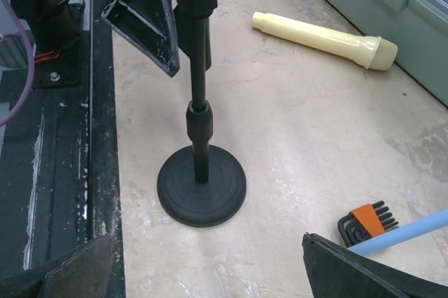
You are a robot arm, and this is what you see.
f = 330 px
[INFO] distance from fingertips to the black round-base holder @ (201, 204): 0.235 m
